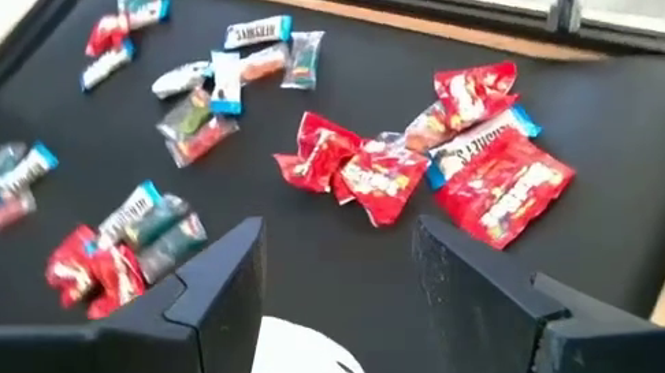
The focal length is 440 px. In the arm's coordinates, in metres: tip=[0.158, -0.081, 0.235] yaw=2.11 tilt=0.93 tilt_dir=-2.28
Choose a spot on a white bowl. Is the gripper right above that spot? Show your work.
White bowl: pixel (296, 370)
Where the gripper would land: (454, 342)
Error right in the picture ≈ -0.089 m
Error up in the picture ≈ -0.021 m
Picture right, in the arm's axes = (cos(yaw), sin(yaw)) = (cos(2.11), sin(2.11)) = (-0.513, 0.858)
Picture up, in the arm's axes = (-sin(yaw), cos(yaw)) = (-0.858, -0.513)
Move = error right · picture right + error up · picture up = -0.089 · (-0.513, 0.858) + (-0.021) · (-0.858, -0.513) = (0.064, -0.066) m
Target = tip + move = (0.158, -0.081) + (0.064, -0.066) = (0.222, -0.147) m
Length of the move = √(0.064² + (-0.066)²) = 0.092 m
Lined up (within 0.02 m)? 0.092 ≥ 0.02, so no
